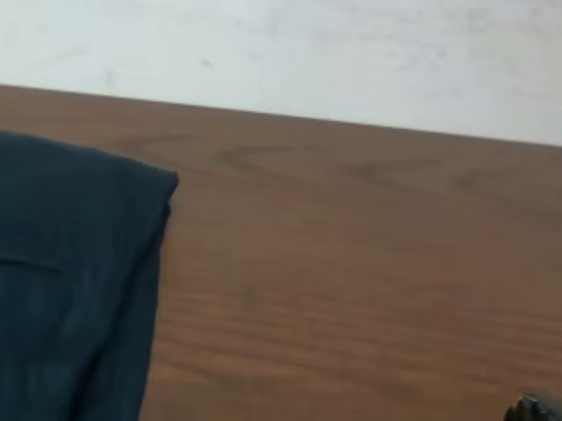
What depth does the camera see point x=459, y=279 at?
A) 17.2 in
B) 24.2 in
A
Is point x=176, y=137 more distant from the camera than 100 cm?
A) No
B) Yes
A
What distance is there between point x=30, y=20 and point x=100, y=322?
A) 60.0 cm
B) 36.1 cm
B
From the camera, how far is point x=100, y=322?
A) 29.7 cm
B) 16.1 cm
A
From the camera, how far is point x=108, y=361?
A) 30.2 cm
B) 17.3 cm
A
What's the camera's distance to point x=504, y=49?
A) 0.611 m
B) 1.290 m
A
